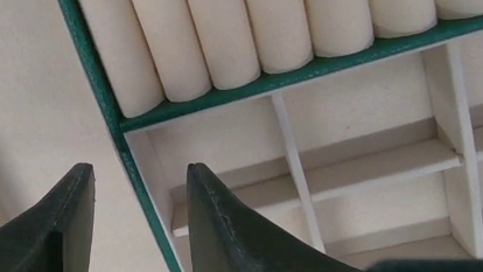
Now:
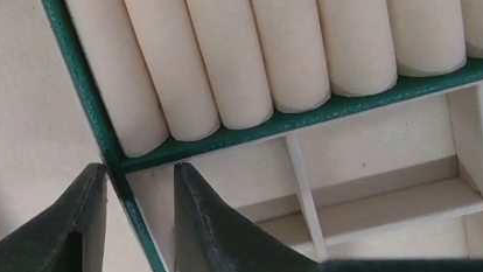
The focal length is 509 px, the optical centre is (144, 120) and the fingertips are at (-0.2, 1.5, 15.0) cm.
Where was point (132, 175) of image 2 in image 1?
[130, 134]
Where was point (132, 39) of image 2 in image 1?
[129, 5]
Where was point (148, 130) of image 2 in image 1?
[145, 91]
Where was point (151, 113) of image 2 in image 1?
[147, 75]
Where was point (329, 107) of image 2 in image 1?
[311, 67]
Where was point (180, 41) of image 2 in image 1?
[173, 7]
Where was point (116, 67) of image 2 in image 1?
[114, 31]
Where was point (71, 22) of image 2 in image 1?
out of view
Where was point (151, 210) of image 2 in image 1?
[149, 172]
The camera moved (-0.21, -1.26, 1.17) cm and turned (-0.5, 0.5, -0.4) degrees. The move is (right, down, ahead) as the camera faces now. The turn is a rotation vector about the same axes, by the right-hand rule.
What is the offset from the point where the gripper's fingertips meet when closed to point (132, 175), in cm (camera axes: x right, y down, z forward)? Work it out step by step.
In image 1: (130, 134)
Lens distortion: small
Corrected for the turn = (130, 134) rotated by (0.5, -0.5, 0.4) degrees = (125, 129)
Shift in y = 129 - 175 = -46 px
Pixels from centre = 129 - 120 = 9 px
Depth = (focal length * move down - pixels from centre * move ahead) / shift = (509 * (-1.26) - 9 * 1.17) / (-46) = (-641.34 - 10.53) / (-46) = -651.87 / (-46) = 14.2 cm
Right of the camera = (x - centre x) * depth / focal length = (132 - 144) * 14.2 / 509 = -0.3 cm
Down from the camera = (y - centre y) * depth / focal length = (175 - 120) * 14.2 / 509 = 1.5 cm
Offset = (right, down, depth) - fingertips = (-0.3, 1.5, 14.2) - (-0.2, 1.5, 15.0) = (-0.1, 0.0, -0.8) cm
Between the fingers? yes
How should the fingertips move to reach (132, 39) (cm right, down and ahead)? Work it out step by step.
In image 1: (129, 5)
Lens distortion: small
Corrected for the turn = (129, 5) rotated by (0.5, -0.5, 0.4) degrees = (125, 0)
Shift in y = 0 - 39 = -39 px
Pixels from centre = 0 - 120 = -120 px
Depth = (focal length * move down - pixels from centre * move ahead) / shift = (509 * (-1.26) - (-120) * 1.17) / (-39) = (-641.34 - (-140.4)) / (-39) = -500.94 / (-39) = 12.8 cm
Right of the camera = (x - centre x) * depth / focal length = (132 - 144) * 12.8 / 509 = -0.3 cm
Down from the camera = (y - centre y) * depth / focal length = (39 - 120) * 12.8 / 509 = -2.0 cm
Offset = (right, down, depth) - fingertips = (-0.3, -2.0, 12.8) - (-0.2, 1.5, 15.0) = (-0.1, -3.5, -2.2) cm
Between the fingers? no
